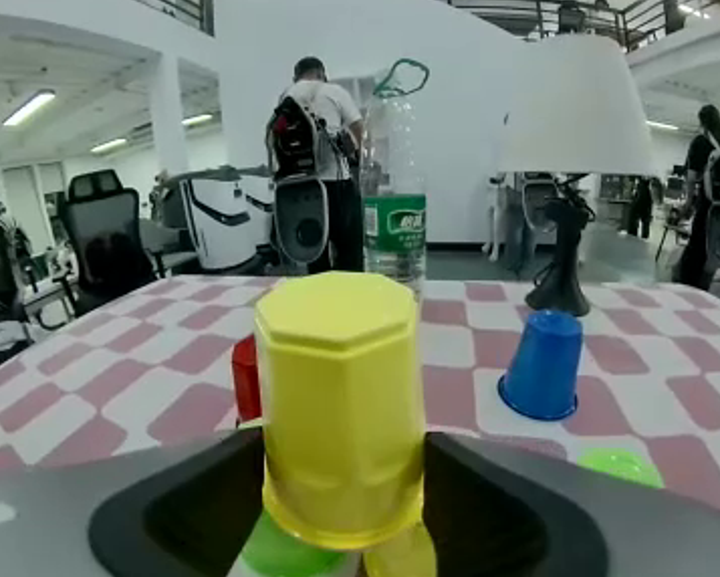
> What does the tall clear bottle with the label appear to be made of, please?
Clear plastic, it seems.
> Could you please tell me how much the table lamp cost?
I'm sorry, but the photo can't show what the lamp cost.
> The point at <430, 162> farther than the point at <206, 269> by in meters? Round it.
0.5 m
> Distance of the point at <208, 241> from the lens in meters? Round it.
2.2 m
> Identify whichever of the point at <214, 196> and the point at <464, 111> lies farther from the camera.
the point at <464, 111>
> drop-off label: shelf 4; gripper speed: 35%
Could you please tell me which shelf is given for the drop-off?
Shelf 4.
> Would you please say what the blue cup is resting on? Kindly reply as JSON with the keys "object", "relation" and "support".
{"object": "blue cup", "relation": "on", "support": "checkered tablecloth"}
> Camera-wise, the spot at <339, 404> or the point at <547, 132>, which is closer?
the spot at <339, 404>
